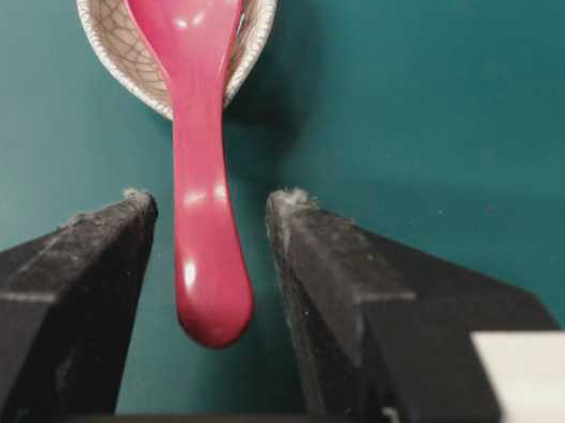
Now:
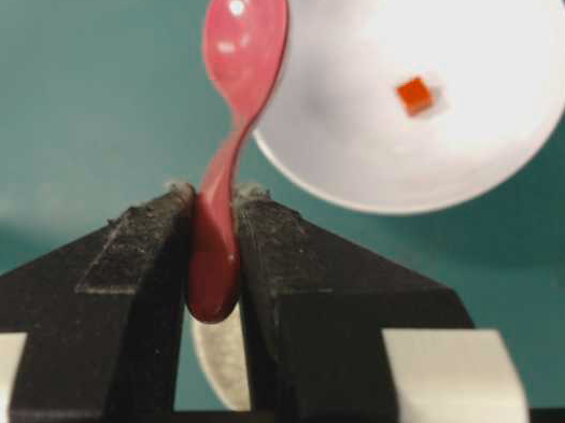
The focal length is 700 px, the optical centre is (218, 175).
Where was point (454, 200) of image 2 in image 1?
out of view
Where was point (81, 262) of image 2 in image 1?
on the gripper
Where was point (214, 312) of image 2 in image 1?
moved
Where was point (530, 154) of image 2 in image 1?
out of view
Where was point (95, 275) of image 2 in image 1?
on the gripper
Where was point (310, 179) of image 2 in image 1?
out of view
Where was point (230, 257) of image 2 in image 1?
moved
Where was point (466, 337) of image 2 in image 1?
on the gripper
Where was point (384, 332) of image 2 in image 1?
on the gripper
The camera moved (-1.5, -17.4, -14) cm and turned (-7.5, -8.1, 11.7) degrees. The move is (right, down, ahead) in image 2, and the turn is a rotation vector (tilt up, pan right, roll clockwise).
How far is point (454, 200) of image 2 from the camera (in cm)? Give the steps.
Match in image 1: out of view, so can't triangulate
Estimated depth ~ 31.0 cm
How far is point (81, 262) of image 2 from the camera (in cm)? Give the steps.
Match in image 1: it moves with the camera, so can't triangulate
Estimated depth ~ 10.2 cm
